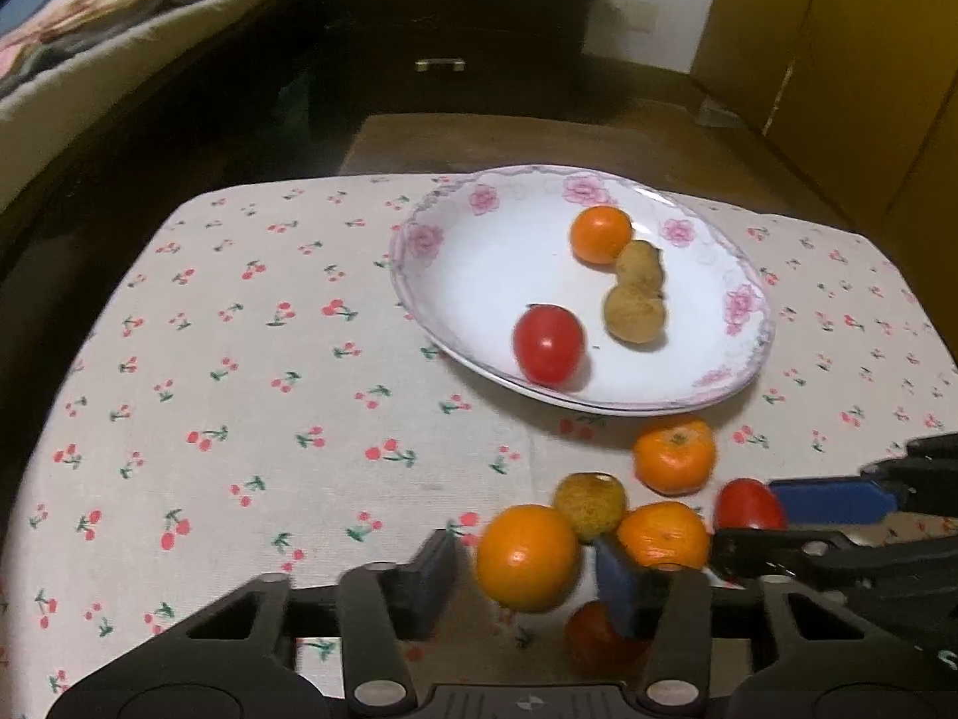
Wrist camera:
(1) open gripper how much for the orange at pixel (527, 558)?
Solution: 3.4 cm
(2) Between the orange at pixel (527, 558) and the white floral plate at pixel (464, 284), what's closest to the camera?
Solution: The orange
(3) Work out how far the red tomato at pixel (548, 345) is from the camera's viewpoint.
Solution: 18.7 cm
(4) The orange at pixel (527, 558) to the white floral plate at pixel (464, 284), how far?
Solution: 14.4 cm
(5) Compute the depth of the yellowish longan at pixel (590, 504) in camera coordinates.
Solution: 16.6 cm
